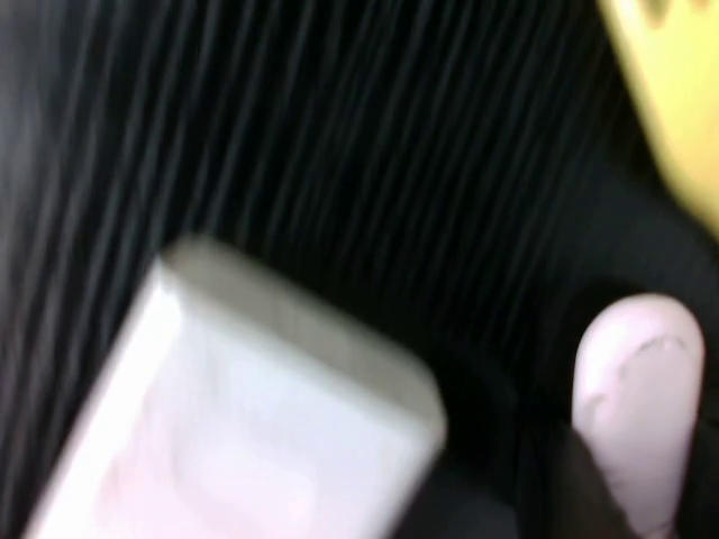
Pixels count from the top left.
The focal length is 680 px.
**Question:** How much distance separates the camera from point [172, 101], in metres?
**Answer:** 0.111

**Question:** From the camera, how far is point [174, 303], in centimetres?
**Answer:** 8.9

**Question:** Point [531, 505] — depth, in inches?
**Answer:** 4.1

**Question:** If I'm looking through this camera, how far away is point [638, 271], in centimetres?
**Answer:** 12.1

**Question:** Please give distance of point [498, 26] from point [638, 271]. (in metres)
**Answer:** 0.049

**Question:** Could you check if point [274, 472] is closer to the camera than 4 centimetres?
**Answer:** No

